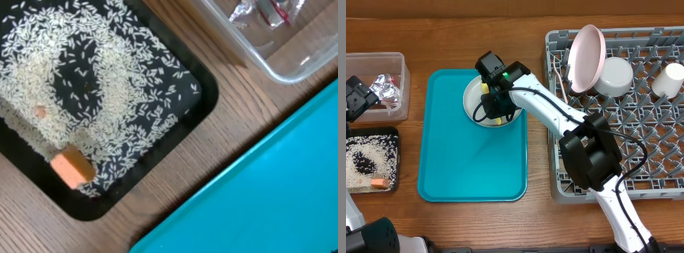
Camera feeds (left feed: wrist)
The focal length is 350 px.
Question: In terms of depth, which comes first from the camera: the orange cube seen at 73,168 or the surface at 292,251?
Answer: the orange cube seen at 73,168

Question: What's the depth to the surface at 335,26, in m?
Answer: 0.350 metres

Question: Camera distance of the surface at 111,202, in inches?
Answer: 13.6 inches

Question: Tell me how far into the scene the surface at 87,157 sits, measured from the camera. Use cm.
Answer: 35.6 centimetres

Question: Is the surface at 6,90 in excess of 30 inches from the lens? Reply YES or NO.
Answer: NO

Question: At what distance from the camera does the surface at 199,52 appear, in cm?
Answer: 35.0 centimetres

